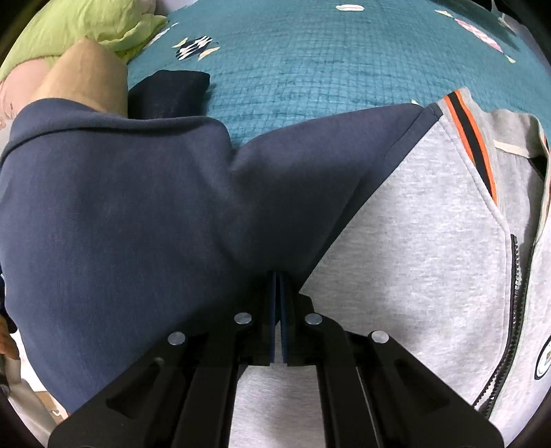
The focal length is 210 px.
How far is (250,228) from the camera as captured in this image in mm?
127

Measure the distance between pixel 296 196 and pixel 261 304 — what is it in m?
0.06

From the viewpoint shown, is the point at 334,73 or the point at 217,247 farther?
the point at 334,73

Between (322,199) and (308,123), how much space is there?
56 mm

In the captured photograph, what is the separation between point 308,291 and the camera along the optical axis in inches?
4.38

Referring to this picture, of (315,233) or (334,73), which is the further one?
(334,73)

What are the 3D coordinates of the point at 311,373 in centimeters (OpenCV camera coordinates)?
(2.0, 8.4, 9.7)

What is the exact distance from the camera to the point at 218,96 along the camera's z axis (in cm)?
17.8

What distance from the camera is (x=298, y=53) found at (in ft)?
0.55

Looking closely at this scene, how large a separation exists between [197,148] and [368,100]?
132mm

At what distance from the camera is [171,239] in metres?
0.10

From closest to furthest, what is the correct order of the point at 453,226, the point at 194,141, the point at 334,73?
1. the point at 453,226
2. the point at 194,141
3. the point at 334,73

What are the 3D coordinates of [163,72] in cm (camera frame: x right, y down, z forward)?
(-10.4, -13.9, 13.8)

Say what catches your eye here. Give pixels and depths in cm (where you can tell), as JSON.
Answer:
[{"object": "teal quilt", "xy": [327, 69], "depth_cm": 15.2}, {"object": "jacket", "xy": [137, 193]}]

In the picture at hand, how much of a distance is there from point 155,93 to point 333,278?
0.622ft

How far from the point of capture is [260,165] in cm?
13.0

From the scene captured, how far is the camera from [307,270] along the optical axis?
11.9 centimetres

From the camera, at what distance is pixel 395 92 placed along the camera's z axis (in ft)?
0.42
